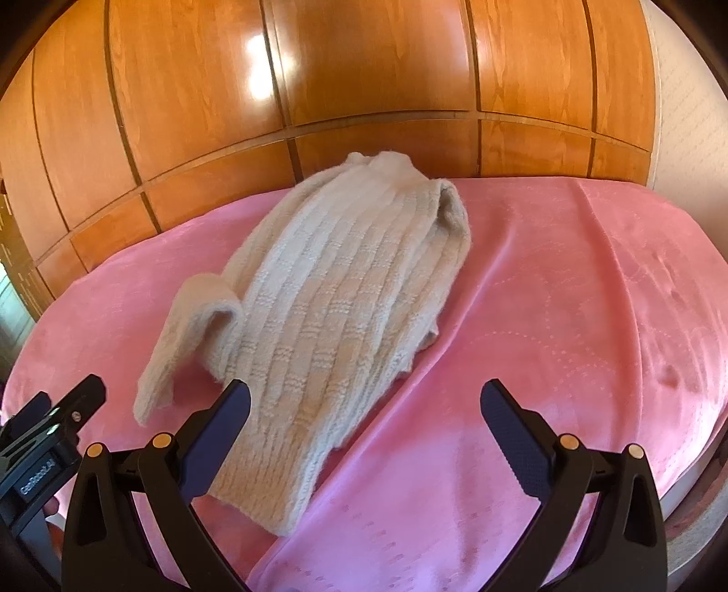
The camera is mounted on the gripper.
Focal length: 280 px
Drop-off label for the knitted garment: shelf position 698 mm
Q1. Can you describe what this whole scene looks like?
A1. A cream knitted garment lies on a bed with a pink cover, in front of glossy brown wood panels. Two dark gripper fingers reach in from the bottom of the view, and part of a black device shows at the left edge.

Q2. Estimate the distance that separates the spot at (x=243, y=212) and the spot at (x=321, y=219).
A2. 0.299 m

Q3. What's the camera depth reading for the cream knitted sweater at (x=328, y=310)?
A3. 0.199 m

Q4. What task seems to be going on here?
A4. It looks like the gripper is being used to handle or fold a knitted garment on a bed.

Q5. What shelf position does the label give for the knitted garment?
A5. The label gives a shelf position of 698 mm.

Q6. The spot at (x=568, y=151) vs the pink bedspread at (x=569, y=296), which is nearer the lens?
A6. the pink bedspread at (x=569, y=296)

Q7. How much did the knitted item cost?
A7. I can't tell its price from the photo.

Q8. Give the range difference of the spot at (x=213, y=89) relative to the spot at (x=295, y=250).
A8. 0.127 m

